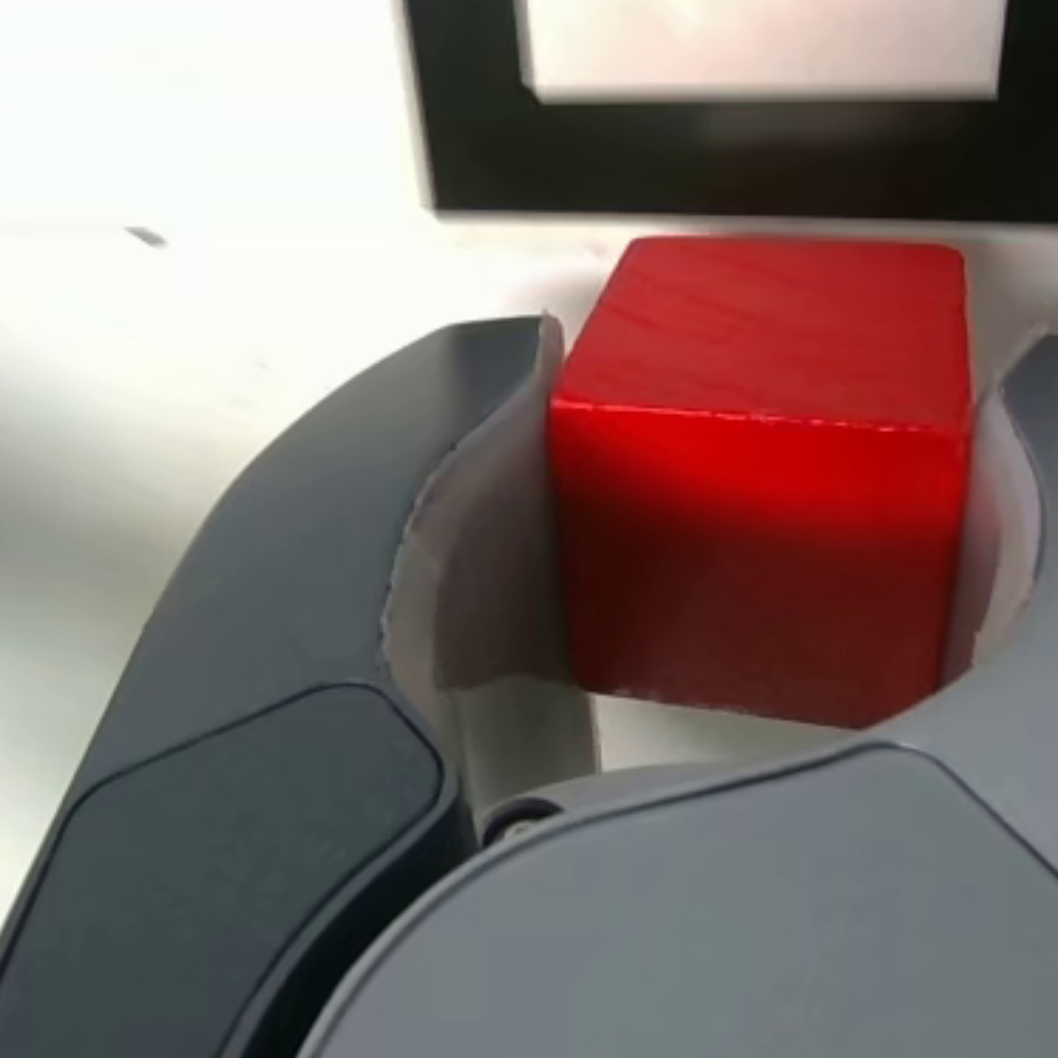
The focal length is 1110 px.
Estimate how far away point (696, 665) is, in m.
0.122
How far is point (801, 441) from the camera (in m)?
0.105
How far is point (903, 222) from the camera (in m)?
0.152
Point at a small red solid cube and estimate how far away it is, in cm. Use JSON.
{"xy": [758, 415], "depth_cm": 10.5}
